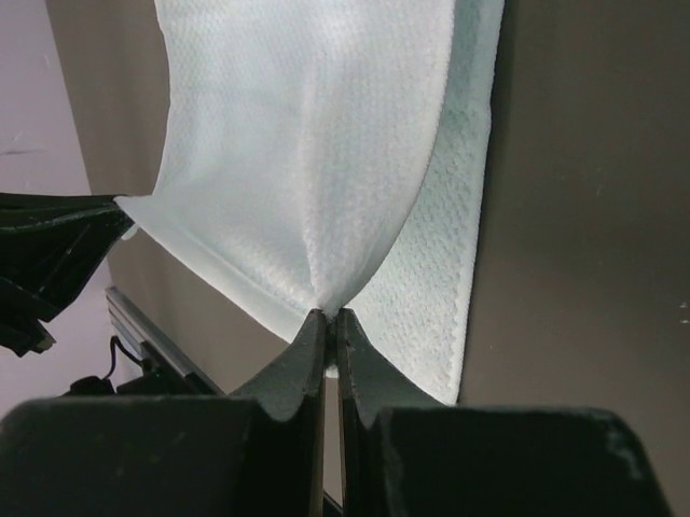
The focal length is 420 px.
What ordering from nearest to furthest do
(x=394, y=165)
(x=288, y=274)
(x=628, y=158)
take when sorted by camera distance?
(x=628, y=158) < (x=394, y=165) < (x=288, y=274)

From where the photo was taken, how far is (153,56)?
369mm

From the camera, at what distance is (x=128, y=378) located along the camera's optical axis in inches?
32.89

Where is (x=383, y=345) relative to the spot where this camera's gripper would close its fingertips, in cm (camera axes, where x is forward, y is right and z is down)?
(8.8, 2.5, 2.6)

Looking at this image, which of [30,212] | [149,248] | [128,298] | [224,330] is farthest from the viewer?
[128,298]

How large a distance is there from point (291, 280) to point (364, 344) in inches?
3.30

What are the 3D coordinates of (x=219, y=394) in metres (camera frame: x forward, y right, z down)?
(0.478, -0.143, 0.151)

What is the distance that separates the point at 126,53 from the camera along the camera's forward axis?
0.414m

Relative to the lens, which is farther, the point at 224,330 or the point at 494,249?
the point at 224,330

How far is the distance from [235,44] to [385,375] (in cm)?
23.9

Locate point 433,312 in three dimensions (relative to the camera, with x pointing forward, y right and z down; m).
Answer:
(0.205, 0.043, 0.025)

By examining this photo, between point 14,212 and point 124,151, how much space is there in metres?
0.316

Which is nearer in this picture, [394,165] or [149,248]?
[394,165]

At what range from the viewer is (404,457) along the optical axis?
1.23 inches

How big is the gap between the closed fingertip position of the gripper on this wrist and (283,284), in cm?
4.7

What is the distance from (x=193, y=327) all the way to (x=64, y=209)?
263mm

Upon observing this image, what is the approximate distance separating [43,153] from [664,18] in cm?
81.4

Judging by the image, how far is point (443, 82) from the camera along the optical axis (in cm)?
15.9

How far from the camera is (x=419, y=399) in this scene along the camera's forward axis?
75 mm

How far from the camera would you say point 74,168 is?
0.712 metres

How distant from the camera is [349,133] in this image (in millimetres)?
183

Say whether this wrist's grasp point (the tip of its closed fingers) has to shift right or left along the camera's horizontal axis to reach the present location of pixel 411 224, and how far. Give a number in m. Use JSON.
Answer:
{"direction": "right", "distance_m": 0.035}

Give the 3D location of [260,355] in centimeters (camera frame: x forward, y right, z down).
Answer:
(36.6, -7.3, 8.2)

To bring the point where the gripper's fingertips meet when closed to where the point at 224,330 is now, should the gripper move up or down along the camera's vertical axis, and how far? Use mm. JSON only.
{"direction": "down", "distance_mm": 46}

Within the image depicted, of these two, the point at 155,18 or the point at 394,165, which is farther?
the point at 155,18

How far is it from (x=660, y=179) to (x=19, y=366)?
3.068 ft

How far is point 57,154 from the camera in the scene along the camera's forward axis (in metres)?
0.691
